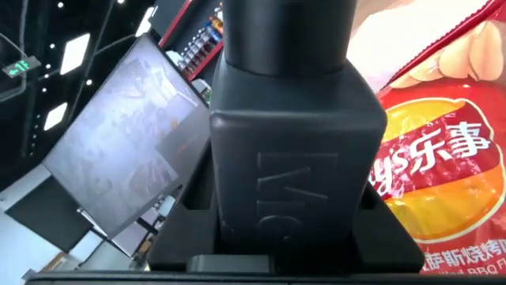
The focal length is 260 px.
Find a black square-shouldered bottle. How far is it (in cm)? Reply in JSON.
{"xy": [299, 118], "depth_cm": 4.9}
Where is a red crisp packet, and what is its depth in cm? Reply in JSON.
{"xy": [438, 176], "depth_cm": 11.6}
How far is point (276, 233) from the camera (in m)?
0.07
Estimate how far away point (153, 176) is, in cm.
58.9
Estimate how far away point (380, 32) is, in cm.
21.6
